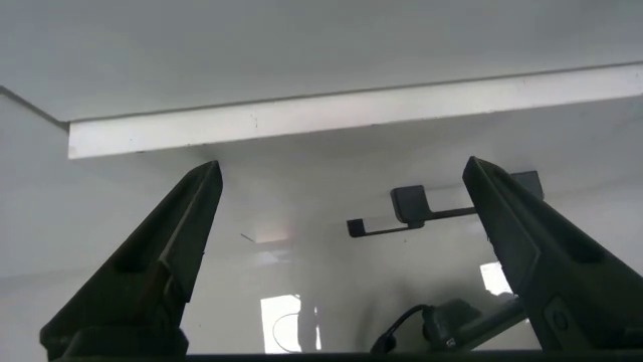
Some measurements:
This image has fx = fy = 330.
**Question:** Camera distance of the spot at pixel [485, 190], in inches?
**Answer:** Depth: 4.2in.

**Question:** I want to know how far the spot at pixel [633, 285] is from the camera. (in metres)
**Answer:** Close to 0.069m.

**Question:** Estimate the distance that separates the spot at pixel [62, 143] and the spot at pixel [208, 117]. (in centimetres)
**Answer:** That's roughly 5.5cm.

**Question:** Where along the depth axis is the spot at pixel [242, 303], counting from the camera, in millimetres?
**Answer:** Approximately 560mm.

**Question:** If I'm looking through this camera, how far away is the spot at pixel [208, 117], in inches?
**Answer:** The depth is 4.3in.

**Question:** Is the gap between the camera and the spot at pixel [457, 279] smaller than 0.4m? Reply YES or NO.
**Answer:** NO.

